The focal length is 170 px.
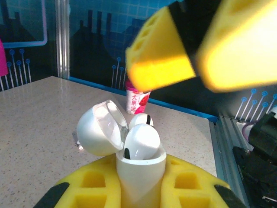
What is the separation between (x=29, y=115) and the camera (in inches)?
18.60

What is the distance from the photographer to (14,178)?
0.967 feet

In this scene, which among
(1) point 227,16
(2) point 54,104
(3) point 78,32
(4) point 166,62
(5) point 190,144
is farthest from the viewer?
(3) point 78,32

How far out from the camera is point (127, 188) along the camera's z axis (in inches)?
2.52

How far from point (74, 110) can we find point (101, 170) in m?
0.50

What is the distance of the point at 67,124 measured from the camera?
464 millimetres

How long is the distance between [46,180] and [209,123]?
54.4cm

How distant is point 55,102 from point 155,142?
57.0 centimetres

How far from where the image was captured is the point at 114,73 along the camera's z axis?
0.75 meters

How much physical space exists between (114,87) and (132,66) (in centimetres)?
68.6

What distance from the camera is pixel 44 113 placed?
0.49 meters

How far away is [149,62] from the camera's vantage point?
0.11 m

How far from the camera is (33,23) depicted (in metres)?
0.62

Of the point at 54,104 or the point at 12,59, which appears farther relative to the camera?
the point at 12,59

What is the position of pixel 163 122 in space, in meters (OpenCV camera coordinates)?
(0.083, 0.061, 0.554)

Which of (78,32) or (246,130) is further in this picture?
(78,32)

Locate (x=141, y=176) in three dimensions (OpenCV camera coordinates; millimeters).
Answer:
(1, 27, 62)

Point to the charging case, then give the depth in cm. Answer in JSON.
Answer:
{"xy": [141, 174], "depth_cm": 6.2}
